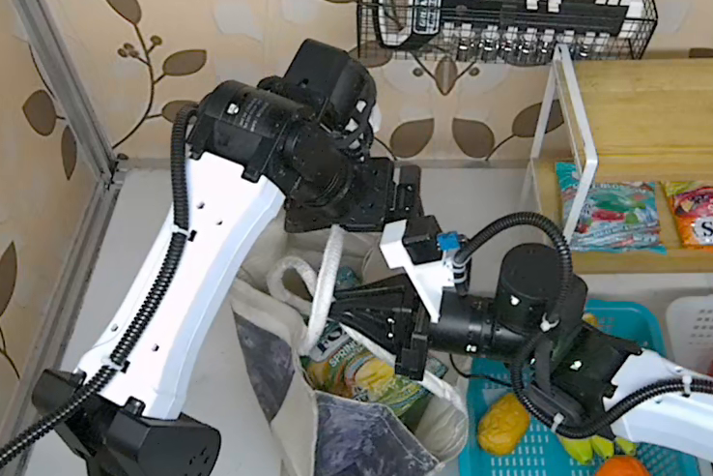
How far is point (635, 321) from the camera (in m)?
0.921
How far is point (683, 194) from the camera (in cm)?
93.5
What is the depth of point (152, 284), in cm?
47.9
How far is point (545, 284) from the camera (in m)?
0.570
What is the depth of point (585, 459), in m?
0.855
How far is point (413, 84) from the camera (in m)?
1.144
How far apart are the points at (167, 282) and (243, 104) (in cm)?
13.6
